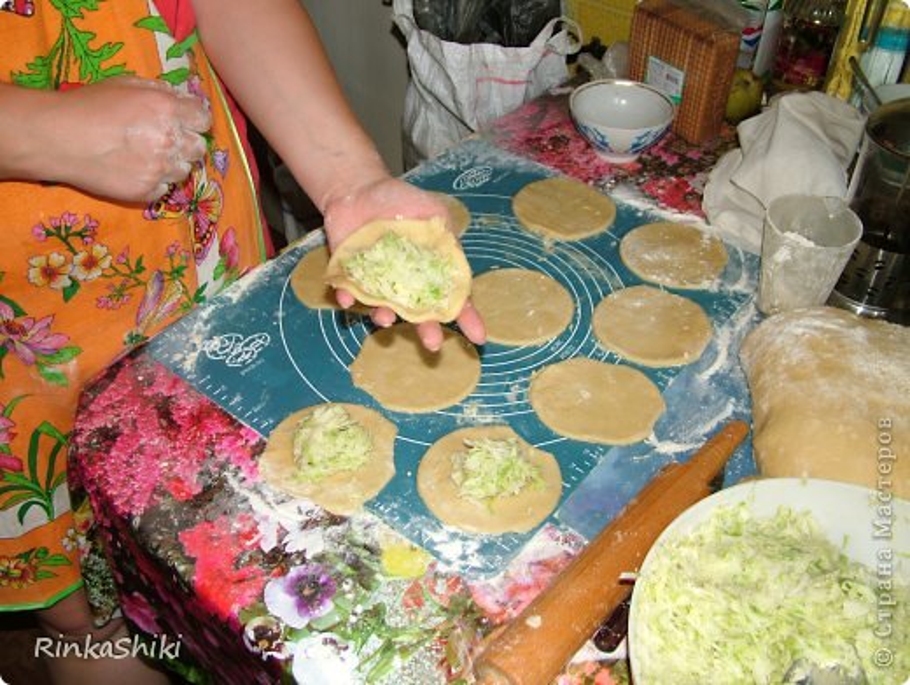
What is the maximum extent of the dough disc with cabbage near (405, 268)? 11.2 cm
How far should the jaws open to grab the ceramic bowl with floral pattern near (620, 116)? 10.6 cm
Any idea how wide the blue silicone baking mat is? 35.0 cm
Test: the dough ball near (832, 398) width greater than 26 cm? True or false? false
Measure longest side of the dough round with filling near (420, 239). 11.5 cm
